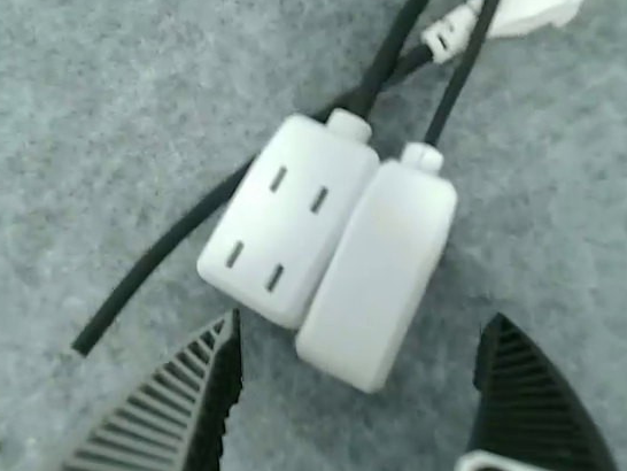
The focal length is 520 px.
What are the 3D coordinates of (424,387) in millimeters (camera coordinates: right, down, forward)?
(28, 39, 137)

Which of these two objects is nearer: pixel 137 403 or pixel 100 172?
pixel 137 403

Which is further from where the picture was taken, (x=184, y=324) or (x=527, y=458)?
(x=184, y=324)

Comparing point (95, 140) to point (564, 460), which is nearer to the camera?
point (564, 460)

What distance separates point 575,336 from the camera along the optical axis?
13.4 cm

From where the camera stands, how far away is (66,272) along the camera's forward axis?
154 mm

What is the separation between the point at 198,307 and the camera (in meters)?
0.146

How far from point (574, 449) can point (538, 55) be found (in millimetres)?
101

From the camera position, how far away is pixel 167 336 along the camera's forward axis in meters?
0.146

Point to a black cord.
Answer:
(148, 261)

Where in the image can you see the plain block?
(379, 270)

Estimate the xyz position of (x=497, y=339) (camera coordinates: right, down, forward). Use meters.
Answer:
(0.038, 0.022, 0.111)

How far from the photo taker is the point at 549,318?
0.136 m

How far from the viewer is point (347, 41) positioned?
0.504 feet

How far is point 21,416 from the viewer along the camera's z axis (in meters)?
0.147

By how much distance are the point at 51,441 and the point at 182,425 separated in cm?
8.3

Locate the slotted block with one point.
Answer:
[280, 229]

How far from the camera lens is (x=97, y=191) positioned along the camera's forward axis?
157 mm

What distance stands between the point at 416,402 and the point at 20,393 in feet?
0.366
